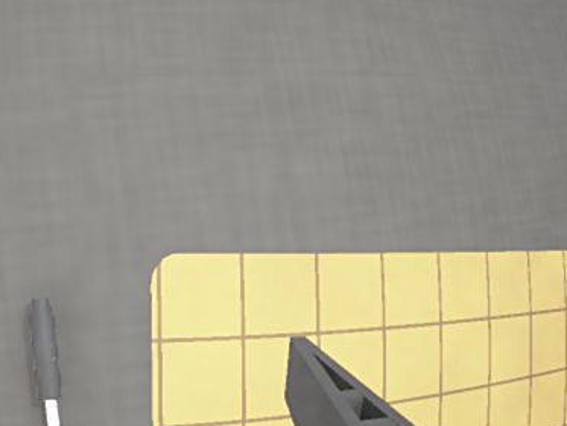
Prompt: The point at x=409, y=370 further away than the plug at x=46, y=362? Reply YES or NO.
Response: YES

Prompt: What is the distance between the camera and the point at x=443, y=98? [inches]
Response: Maybe 11.2 inches.

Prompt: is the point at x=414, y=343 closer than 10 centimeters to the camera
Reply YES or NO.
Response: NO

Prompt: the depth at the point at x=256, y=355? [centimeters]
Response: Roughly 22.1 centimeters.

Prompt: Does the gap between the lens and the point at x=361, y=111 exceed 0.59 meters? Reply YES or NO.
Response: NO

